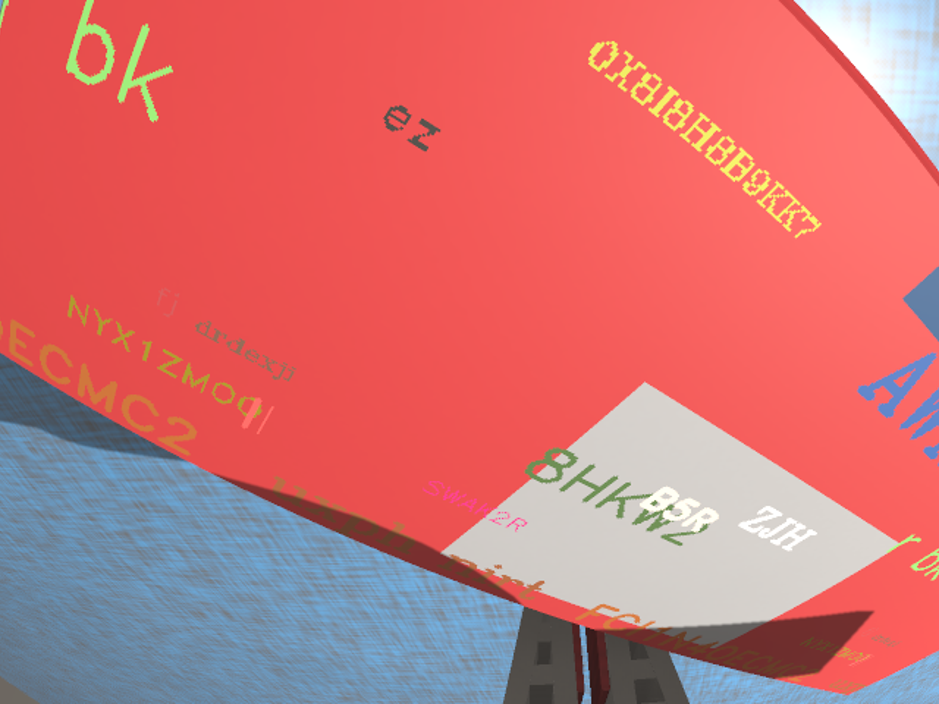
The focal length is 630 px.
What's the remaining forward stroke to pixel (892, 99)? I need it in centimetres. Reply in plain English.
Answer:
Depth-wise, along the approach, pixel (892, 99) lies in front of the fingers by 3.6 cm.
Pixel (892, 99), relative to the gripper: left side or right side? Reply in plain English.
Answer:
To grasp pixel (892, 99), the jaws have to slide right.
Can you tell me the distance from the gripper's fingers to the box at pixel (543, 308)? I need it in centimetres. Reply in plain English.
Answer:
The box lies roughly 7.3 cm from the fingertips.
